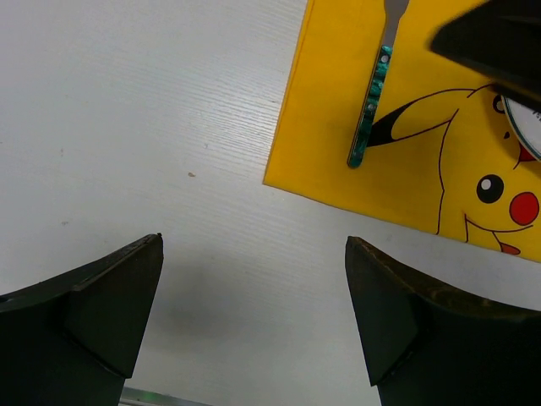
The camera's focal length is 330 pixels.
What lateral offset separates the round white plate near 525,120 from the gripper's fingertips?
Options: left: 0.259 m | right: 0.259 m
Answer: right: 0.259 m
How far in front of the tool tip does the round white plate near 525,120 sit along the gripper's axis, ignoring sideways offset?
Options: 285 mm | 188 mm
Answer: 188 mm
